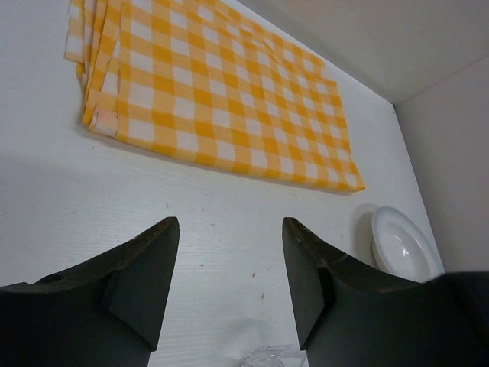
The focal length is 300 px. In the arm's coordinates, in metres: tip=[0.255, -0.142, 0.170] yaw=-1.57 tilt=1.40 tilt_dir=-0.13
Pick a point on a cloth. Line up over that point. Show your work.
Cloth: pixel (215, 92)
Going straight down, the gripper lands at: (132, 274)
Error right in the picture ≈ 0.064 m
Error up in the picture ≈ 0.242 m
Picture right, in the arm's axes = (cos(yaw), sin(yaw)) = (cos(-1.57), sin(-1.57)) = (0.001, -1.000)
Picture up, in the arm's axes = (-sin(yaw), cos(yaw)) = (1.000, 0.001)
Move = error right * picture right + error up * picture up = 0.064 * (0.001, -1.000) + 0.242 * (1.000, 0.001) = (0.242, -0.064) m
New position = tip + move = (0.255, -0.142) + (0.242, -0.064) = (0.497, -0.206) m
Length of the move = sqrt(0.242^2 + (-0.064)^2) = 0.250 m
Lined up to begin with (within 0.02 m)? 0.250 >= 0.02, so no
